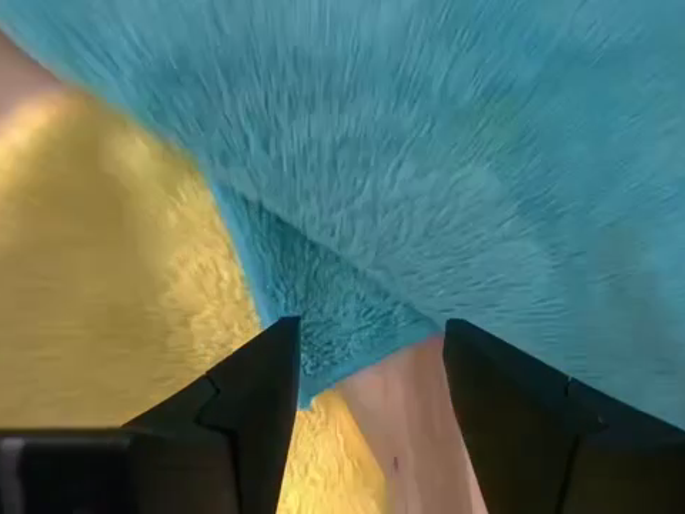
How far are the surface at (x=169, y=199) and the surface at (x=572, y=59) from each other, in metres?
About 0.148 metres apart.

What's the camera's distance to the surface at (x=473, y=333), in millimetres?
I'd say 94 millimetres.

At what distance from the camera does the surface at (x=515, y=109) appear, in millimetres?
That's 165 millimetres.

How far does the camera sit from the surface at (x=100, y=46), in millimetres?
Around 125 millimetres.

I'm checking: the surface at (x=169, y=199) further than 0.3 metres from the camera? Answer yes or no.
no

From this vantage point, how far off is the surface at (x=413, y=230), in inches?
Maybe 6.3 inches.

